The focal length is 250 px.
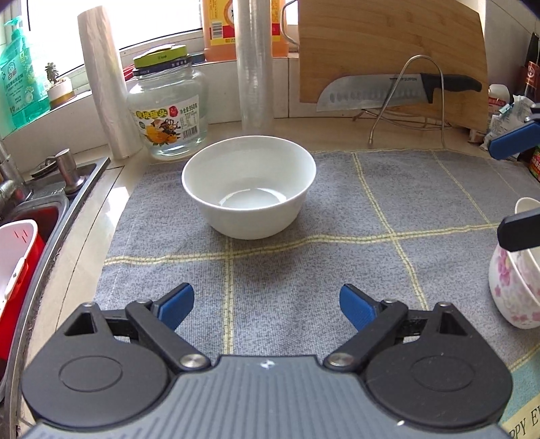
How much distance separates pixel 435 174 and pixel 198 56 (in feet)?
1.316

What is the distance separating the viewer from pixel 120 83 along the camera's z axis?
0.896 feet

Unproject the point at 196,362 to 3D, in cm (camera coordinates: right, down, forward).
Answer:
(-1.8, 3.4, 5.6)

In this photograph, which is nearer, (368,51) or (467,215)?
(467,215)

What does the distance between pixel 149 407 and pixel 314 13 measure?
0.405 metres

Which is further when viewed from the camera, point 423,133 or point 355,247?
point 423,133

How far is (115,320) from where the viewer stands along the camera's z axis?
0.271ft

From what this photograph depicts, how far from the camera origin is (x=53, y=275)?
19.1cm

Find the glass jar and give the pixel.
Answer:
(167,105)

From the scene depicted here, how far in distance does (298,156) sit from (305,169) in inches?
0.72

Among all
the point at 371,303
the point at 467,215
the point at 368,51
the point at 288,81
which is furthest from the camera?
the point at 288,81

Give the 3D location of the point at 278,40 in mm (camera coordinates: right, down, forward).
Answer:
(18, -293, 318)

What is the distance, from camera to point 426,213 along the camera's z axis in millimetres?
232

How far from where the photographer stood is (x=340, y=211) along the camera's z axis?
23.2 centimetres

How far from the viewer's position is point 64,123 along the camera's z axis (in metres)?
0.342

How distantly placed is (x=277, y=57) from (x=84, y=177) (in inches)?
13.99

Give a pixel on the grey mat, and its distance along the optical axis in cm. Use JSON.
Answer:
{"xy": [371, 270], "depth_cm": 18.9}

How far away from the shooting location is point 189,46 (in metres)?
0.387

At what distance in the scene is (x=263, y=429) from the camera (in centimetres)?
3.4
